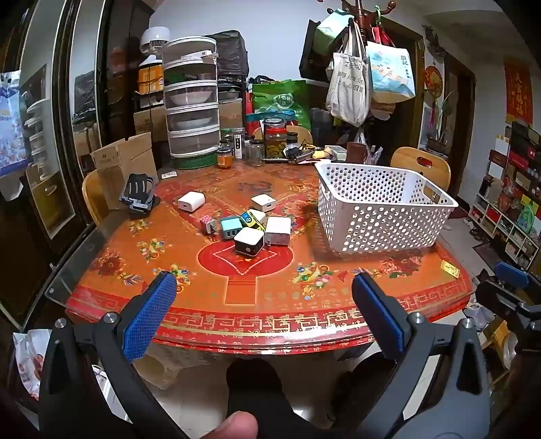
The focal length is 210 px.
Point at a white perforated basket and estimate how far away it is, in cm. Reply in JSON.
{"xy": [382, 209], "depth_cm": 31.2}
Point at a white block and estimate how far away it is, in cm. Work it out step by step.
Location: (278, 231)
Endpoints: (265, 230), (291, 231)
Span in pixels = √((291 − 265)² + (231 − 230)²) = 26 px
True span ≈ 5.0 cm
Distance from the camera = focal length × true span ÷ span in pixels = 210 × 5.0 ÷ 26 = 40.4 cm
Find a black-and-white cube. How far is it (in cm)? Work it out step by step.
Location: (248, 241)
Endpoints: (244, 255), (252, 228)
Span in pixels = √((252 − 244)² + (255 − 228)²) = 28 px
True span ≈ 5.4 cm
Distance from the camera = focal length × true span ÷ span in pixels = 210 × 5.4 ÷ 28 = 40.5 cm
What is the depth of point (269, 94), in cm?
126.1
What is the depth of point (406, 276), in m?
0.321
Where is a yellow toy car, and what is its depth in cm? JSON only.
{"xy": [251, 219], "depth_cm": 43.0}
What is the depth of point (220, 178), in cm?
75.5
